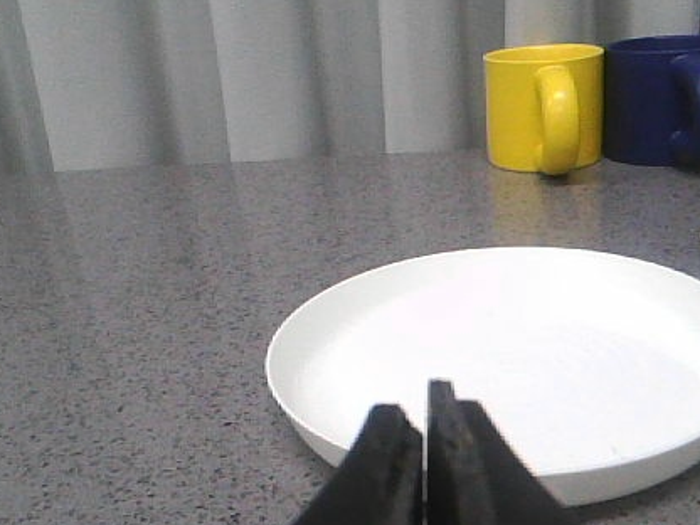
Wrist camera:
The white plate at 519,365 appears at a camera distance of 32.5 centimeters.
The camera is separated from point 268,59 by 69.4 centimeters.
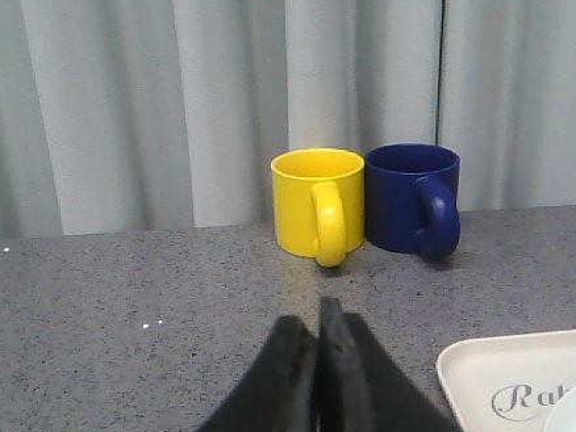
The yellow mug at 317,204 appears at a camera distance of 55.4 centimeters.
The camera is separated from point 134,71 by 64.7 centimeters.
